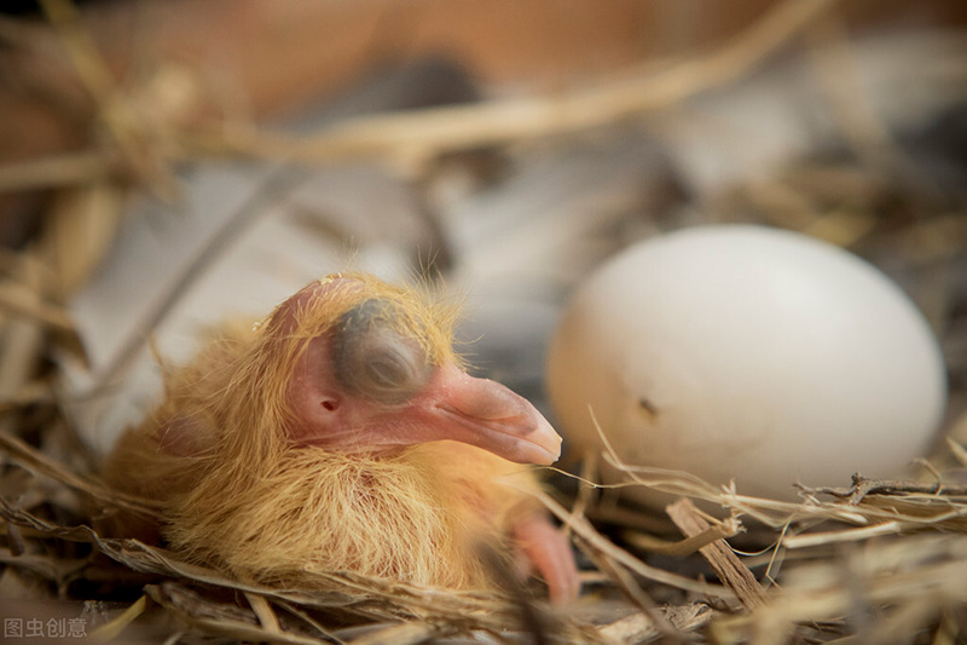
Depth to the white egg, please. (in millimetres) A rough figure will do. Answer in JSON.
Answer: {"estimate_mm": 105}
How far does the camera sit from the point at x=255, y=265 (millimetres)? A rough figure will do. Answer in JSON.
Answer: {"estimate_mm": 142}
How far is the point at x=311, y=507 from where the picture was taken (millimetres)? A rough figure will do. Answer in JSON.
Answer: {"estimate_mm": 94}
The point at x=371, y=375: less than 200 mm from camera? Answer in JSON.
Answer: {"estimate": true}
What's the distance from my viewpoint to the point at x=415, y=334 (millimetres)? A rough figure will do. Answer in JSON.
Answer: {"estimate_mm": 90}
